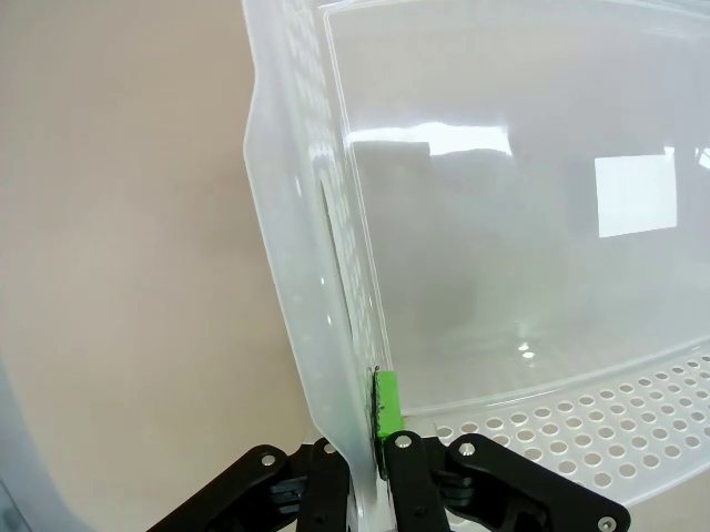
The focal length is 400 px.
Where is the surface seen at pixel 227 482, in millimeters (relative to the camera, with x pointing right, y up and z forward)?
(-31, -52, 86)

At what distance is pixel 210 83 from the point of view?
0.187m

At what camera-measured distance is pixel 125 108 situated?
198mm

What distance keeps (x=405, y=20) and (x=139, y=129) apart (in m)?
0.157

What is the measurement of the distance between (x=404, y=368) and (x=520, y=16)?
0.187m

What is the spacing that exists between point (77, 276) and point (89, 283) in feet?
0.044

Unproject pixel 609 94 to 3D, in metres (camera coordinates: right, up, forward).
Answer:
(0.127, 0.088, 0.158)

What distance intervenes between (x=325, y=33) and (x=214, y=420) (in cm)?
22.8

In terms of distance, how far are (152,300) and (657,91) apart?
1.025ft

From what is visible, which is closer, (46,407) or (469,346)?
(469,346)

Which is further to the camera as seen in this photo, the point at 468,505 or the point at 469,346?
the point at 469,346

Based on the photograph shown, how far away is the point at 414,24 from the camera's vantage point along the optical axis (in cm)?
15.9

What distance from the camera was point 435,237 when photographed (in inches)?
7.20

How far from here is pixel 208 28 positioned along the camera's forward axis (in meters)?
0.177

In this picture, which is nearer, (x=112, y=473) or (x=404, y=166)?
(x=404, y=166)

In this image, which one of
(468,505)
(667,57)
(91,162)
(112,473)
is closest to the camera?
(468,505)

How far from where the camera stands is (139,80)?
19.2 centimetres

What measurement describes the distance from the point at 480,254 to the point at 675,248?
12.5 centimetres

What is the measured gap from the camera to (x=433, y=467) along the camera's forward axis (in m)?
0.095

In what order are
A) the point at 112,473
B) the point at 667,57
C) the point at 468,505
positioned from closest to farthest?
the point at 468,505 < the point at 667,57 < the point at 112,473

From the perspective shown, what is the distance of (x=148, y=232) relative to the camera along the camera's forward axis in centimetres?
21.1

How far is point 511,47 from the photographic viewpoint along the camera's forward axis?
0.156m

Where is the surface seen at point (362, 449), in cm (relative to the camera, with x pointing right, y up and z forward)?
(0.2, -4.8, 10.2)
